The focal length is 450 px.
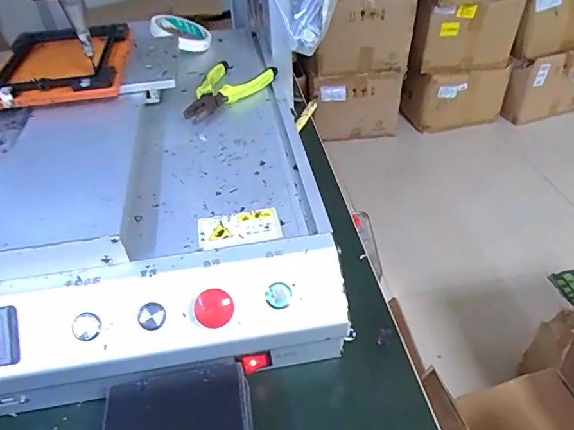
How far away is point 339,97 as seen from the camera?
1.926 m

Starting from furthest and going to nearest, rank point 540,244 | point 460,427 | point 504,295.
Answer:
point 540,244 > point 504,295 > point 460,427

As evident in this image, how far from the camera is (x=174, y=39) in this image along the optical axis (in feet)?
2.081

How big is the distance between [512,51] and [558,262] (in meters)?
0.881

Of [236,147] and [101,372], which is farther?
[236,147]

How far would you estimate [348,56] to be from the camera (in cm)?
175.4

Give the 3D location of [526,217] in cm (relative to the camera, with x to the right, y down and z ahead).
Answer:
(93.3, 0.9, 175.1)

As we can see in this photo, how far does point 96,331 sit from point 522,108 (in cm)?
212.8

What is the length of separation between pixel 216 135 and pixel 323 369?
27.9 cm

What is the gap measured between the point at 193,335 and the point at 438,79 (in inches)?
71.44

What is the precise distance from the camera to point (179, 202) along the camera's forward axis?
42.2 centimetres

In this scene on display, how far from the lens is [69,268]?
36.2cm

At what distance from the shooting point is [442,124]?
6.686ft

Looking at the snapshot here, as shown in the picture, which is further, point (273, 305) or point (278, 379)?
point (278, 379)

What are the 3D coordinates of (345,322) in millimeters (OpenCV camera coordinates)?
(48, 87, 363)

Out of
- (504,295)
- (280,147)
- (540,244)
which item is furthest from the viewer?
(540,244)

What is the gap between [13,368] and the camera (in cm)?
33.9

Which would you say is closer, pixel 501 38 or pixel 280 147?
pixel 280 147

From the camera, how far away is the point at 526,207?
69.17 inches

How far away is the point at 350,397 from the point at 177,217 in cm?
22.3

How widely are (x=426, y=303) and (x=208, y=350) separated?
1.189 meters

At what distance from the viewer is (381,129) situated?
207.1cm

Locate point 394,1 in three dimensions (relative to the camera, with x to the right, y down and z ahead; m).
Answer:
(0.385, -0.764, 1.607)
